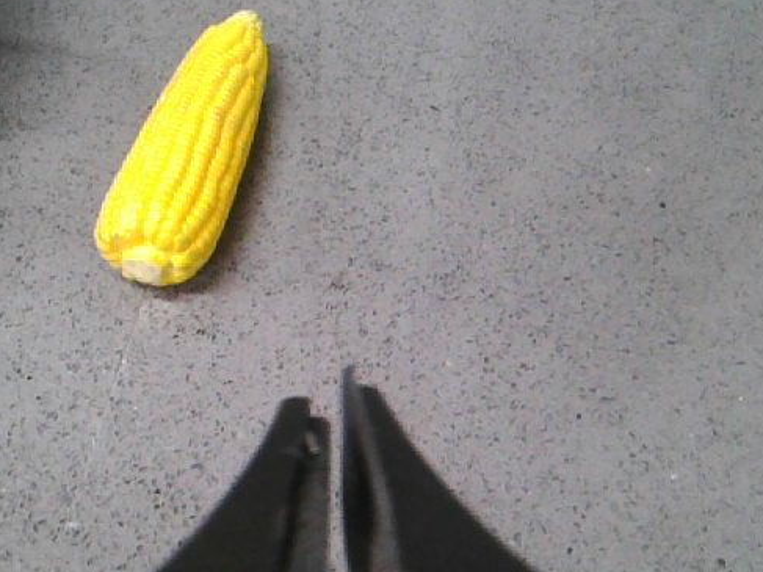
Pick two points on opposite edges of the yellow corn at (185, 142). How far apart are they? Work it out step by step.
True size ≈ 4.8 cm
Opposite edges: (144, 124), (243, 168)
Size in pixels = sqrt((243 - 144)^2 + (168 - 124)^2) = 108 px
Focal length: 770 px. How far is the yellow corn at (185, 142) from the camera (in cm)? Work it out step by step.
Distance = focal length * true size / size in pixels = 770 * 4.8 / 108 = 34.2 cm
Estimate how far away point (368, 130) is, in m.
0.414
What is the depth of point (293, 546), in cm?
7.5
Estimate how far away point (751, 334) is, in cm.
33.4
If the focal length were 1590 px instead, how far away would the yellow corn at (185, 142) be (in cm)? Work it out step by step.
Distance = focal length * true size / size in pixels = 1590 * 4.8 / 108 = 70.7 cm
